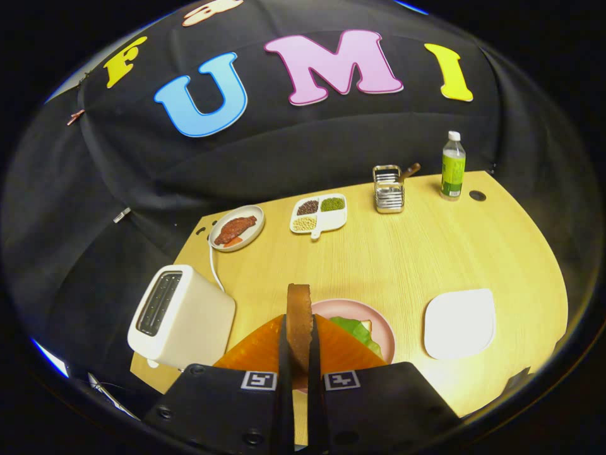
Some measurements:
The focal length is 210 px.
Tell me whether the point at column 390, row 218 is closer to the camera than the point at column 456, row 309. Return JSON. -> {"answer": false}
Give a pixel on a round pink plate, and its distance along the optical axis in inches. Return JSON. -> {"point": [382, 323], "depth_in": 12}
